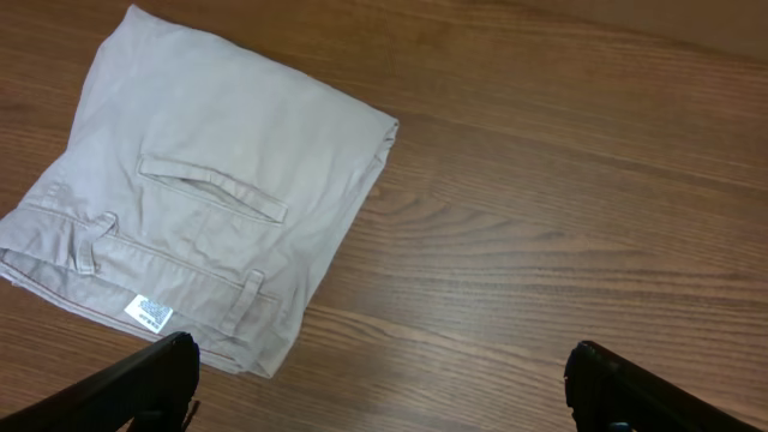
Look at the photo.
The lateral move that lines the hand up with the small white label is 19.4 cm to the left.
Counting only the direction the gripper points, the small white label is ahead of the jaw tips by 18.3 cm.
